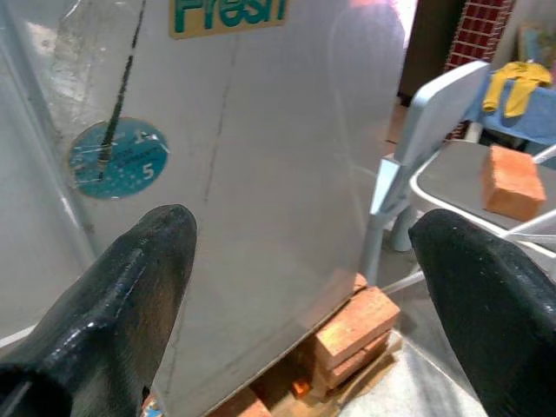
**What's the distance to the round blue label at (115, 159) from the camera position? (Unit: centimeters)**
26.0 centimeters.

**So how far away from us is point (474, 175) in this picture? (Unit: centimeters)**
82.9 centimeters.

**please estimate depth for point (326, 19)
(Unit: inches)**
13.3 inches.

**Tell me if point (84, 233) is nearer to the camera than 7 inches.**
No.

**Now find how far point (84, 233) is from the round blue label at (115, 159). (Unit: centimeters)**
6.7 centimeters.

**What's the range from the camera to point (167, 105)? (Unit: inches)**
10.5 inches.

